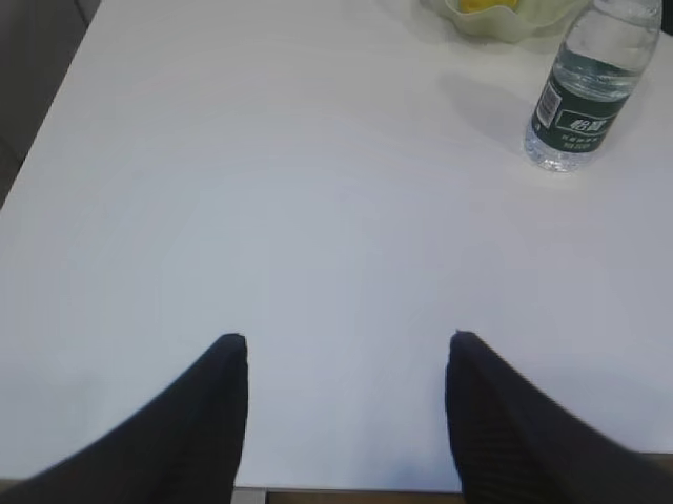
1. Specify the displacement of the fingertips to the bottle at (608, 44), resolved along the gripper's left-right, up-down and forward-back axes. I need it in m. Reply in plain English.
0.175 m right, 0.067 m up and 0.266 m forward in the hand's frame.
